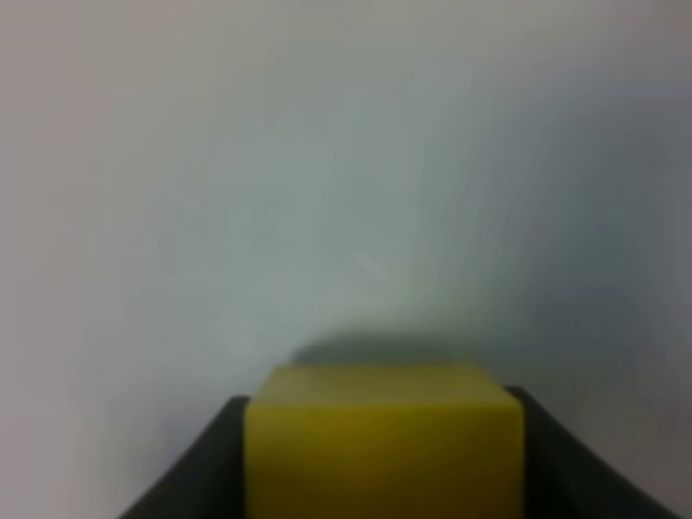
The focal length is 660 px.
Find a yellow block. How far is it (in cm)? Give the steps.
Pixel: (363, 442)
Edges: (245, 441), (522, 441)
Apparent size = 522 − 245 = 277 px
True size ≈ 3.9 cm
Depth = focal length × true size / apparent size = 660 × 3.9 / 277 = 9.3 cm
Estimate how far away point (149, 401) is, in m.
0.146
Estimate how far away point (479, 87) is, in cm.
13.7
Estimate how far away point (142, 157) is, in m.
0.149
